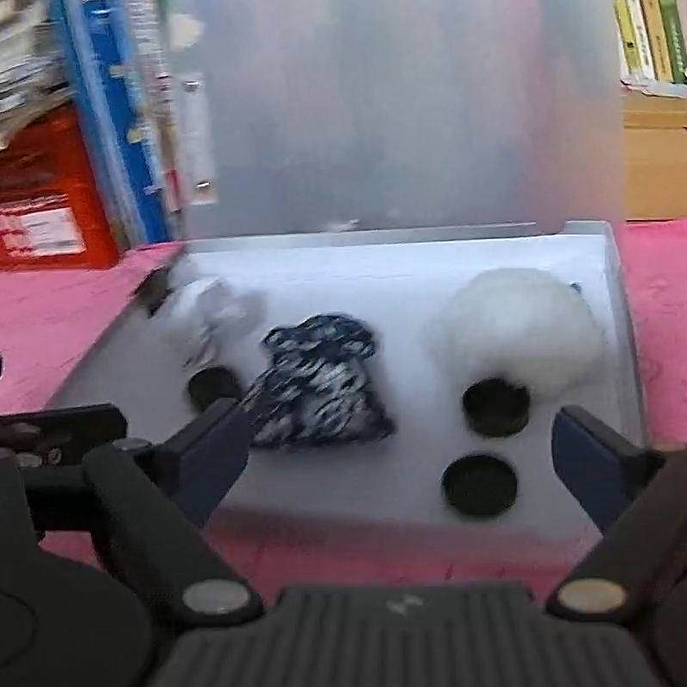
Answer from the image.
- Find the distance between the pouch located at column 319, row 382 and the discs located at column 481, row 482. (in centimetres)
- 8.9cm
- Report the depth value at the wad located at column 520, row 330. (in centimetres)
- 31.1cm
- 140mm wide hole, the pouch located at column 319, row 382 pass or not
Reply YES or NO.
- YES
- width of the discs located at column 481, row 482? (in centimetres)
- 3.4cm
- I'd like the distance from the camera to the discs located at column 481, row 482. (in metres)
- 0.269m
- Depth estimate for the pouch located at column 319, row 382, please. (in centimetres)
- 29.9cm
